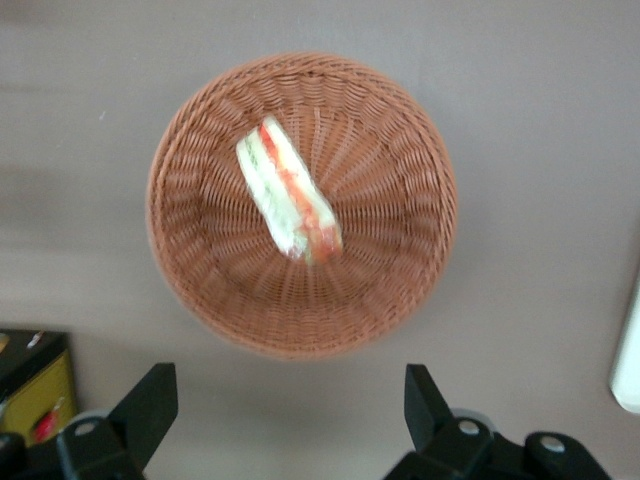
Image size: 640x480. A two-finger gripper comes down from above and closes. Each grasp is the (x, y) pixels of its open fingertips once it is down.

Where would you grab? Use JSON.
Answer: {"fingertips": [[264, 242], [330, 185]]}

